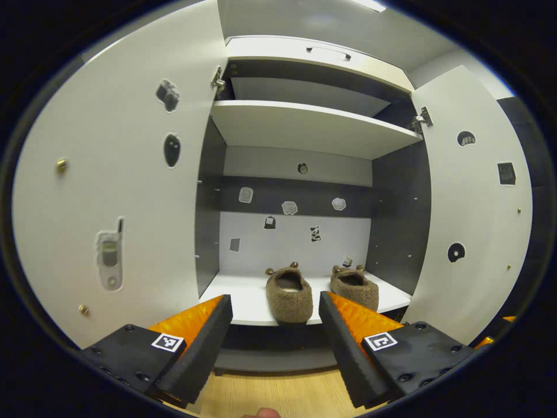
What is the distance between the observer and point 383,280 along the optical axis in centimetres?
47.6

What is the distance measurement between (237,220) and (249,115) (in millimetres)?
341

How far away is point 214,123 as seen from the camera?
0.384 m

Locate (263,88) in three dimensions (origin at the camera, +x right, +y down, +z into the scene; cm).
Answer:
(-4.3, -40.4, 44.1)

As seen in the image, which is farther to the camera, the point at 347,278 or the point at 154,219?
the point at 347,278

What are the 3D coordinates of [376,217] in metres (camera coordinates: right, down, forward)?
(0.330, 0.033, 0.567)

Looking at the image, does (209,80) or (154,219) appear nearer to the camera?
(154,219)

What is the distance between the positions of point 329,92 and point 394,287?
664 mm

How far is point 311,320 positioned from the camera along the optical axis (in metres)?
0.292

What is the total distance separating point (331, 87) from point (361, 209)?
45.5 centimetres

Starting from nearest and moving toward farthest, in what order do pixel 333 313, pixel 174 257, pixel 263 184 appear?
pixel 333 313 → pixel 174 257 → pixel 263 184

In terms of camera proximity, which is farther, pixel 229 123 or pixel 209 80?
pixel 229 123

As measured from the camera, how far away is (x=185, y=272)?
24.5cm

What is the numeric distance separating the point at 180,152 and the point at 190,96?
0.321 feet

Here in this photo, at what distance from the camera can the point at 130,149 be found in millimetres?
114

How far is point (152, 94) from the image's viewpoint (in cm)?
11.6

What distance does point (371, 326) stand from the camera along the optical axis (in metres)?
0.083

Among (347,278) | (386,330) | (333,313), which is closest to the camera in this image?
(386,330)

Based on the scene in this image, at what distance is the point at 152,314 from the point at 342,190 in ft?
1.979

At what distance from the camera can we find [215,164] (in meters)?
0.443

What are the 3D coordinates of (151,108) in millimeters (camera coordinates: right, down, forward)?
(-123, -112, 124)

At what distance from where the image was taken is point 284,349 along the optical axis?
412 millimetres

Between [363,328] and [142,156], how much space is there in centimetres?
23.2
